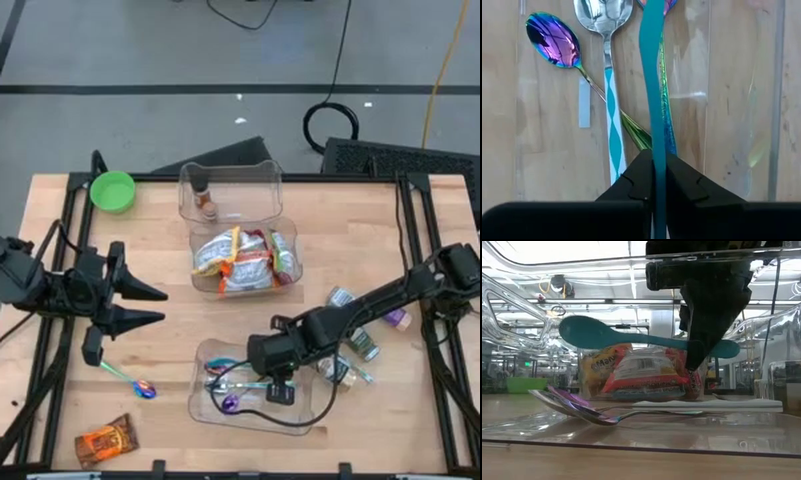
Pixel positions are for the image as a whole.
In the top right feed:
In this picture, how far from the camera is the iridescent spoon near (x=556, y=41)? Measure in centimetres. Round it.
The camera is 15 centimetres from the iridescent spoon near (x=556, y=41).
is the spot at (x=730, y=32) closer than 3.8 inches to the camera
No.
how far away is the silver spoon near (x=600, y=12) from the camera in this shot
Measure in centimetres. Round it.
That's 15 centimetres.
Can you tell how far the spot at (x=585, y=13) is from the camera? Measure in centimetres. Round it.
16 centimetres from the camera.
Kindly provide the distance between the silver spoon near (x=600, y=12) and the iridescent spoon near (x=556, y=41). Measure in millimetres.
The distance is about 38 millimetres.
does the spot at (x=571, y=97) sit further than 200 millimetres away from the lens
No.
